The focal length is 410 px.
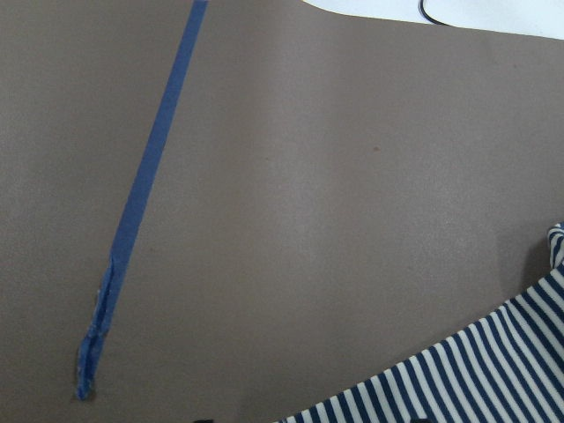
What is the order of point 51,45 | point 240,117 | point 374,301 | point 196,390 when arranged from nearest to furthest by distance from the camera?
1. point 196,390
2. point 374,301
3. point 240,117
4. point 51,45

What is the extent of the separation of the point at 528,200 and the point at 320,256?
11.9 cm

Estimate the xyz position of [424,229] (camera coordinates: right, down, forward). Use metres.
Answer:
(0.072, 0.008, 0.207)

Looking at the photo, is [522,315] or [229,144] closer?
[522,315]

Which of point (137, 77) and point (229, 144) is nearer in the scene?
point (229, 144)

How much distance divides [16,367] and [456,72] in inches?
11.30

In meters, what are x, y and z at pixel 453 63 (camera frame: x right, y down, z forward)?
(0.112, -0.099, 0.269)

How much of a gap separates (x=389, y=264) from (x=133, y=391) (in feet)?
0.408

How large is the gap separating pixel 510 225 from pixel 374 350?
3.95 inches

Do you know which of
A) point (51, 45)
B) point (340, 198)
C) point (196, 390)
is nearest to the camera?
point (196, 390)

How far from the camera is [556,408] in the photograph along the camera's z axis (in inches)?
6.60

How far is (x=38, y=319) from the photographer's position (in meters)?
0.176

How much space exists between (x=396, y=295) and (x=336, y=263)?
3.1 cm

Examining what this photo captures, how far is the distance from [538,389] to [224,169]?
176 millimetres

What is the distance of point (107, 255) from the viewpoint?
0.191 metres

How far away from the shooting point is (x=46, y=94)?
23.8 centimetres

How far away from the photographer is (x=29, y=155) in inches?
8.52

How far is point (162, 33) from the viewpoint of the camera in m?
0.268

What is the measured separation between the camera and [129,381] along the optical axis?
166mm

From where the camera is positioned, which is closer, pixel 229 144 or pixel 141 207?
pixel 141 207

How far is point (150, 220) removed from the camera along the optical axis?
0.660ft

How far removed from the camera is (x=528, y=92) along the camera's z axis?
25.9 centimetres

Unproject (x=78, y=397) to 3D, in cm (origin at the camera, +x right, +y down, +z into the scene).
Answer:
(-8.1, 7.3, 16.2)
